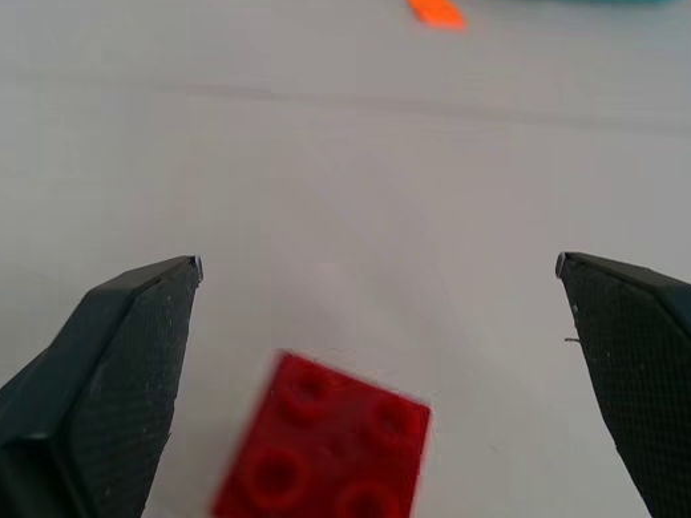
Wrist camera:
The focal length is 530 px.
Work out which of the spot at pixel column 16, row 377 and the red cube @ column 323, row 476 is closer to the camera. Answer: The spot at pixel column 16, row 377 is closer.
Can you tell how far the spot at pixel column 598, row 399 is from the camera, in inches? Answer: Somewhere near 3.5 inches.
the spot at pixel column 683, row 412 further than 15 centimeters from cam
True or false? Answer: false
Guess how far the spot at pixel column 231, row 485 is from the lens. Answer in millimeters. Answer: It's about 97 millimeters away.
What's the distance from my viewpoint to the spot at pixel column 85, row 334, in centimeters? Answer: I'd estimate 6.7 centimeters.
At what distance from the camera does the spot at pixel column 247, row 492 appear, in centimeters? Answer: 9.3 centimeters from the camera.
